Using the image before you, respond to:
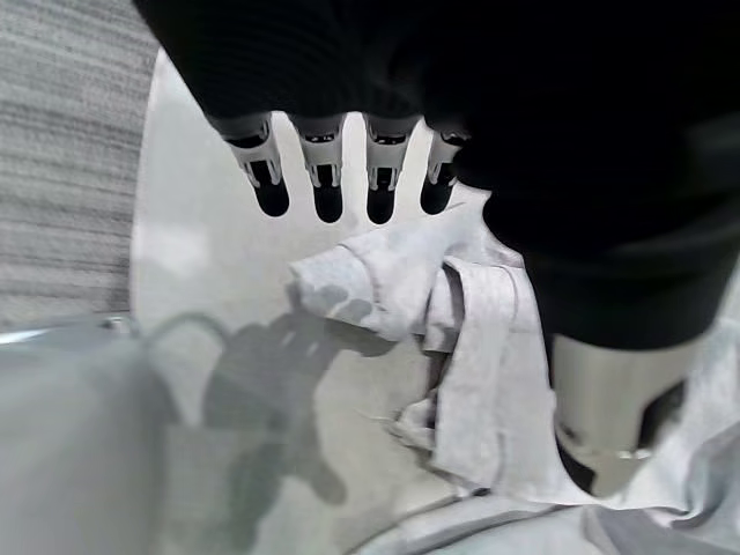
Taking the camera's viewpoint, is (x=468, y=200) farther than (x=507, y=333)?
Yes

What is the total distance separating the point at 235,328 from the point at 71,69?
589 mm

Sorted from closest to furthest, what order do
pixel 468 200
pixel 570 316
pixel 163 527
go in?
pixel 570 316 < pixel 163 527 < pixel 468 200

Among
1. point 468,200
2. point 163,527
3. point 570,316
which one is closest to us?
point 570,316

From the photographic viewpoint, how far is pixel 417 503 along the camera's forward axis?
0.29 m

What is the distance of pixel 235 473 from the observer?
249 millimetres

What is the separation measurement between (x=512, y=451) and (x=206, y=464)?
223mm

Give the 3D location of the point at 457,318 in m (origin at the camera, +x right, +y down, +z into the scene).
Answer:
(0.060, 0.016, 0.273)

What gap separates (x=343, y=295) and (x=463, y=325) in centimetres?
9.5

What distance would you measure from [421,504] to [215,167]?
0.30 m

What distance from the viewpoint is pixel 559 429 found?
0.08 meters

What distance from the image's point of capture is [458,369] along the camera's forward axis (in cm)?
26.9

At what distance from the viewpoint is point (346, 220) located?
0.28 meters

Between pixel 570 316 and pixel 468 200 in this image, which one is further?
pixel 468 200

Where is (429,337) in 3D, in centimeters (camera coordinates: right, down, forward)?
(4.0, 3.1, 28.2)

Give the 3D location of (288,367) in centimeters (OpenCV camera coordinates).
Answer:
(-6.5, 5.1, 26.3)

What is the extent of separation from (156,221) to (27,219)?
448 millimetres

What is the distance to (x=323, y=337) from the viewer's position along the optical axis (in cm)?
27.3

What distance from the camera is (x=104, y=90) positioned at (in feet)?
1.83

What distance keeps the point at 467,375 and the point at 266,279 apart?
0.540 feet

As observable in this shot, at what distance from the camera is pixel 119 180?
570 millimetres

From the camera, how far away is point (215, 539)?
24.4 centimetres

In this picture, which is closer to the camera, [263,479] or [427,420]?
[263,479]
